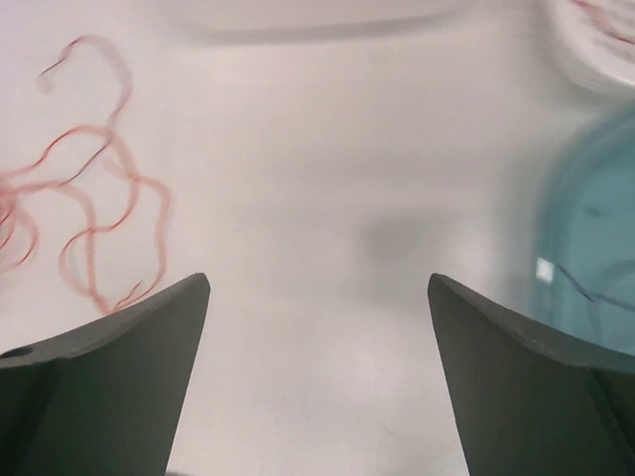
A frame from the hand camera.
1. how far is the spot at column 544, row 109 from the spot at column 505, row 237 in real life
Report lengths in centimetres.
roughly 11.3 cm
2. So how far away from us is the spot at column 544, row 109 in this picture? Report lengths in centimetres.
roughly 33.1 cm
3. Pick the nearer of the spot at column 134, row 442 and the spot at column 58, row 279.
the spot at column 134, row 442
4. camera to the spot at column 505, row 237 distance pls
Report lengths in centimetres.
roughly 34.0 cm
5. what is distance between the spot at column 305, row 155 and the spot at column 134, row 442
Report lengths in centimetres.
roughly 31.5 cm
